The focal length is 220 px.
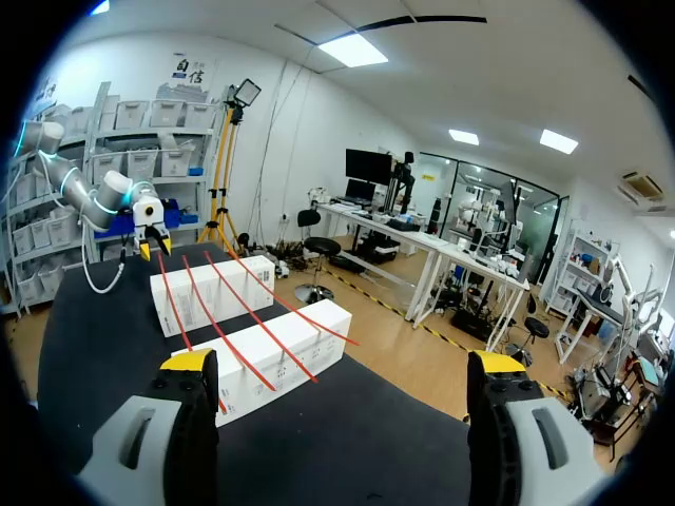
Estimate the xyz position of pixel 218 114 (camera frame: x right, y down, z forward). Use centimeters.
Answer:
(-106.3, -122.7, 138.4)

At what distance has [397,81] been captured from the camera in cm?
223.0

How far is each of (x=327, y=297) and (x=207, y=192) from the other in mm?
1481

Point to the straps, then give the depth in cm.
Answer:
(226, 341), 24.2 cm

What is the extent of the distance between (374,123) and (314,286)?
3.36 metres

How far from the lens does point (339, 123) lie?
305.2 centimetres

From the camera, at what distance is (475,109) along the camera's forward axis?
2.19m

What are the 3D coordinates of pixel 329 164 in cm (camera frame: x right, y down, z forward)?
(-21.4, -145.1, 325.5)

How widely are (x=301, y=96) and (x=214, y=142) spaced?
1562mm

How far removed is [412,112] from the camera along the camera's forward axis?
3.21 m

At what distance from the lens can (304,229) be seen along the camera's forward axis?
3362mm

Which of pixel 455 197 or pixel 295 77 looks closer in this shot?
pixel 295 77

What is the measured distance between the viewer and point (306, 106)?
2.50m

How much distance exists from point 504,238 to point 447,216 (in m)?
2.77

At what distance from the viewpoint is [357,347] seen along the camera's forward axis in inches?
59.65

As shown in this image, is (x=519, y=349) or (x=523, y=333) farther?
(x=523, y=333)

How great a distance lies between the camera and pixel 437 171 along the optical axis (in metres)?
4.90

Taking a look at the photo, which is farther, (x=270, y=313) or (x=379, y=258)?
(x=379, y=258)
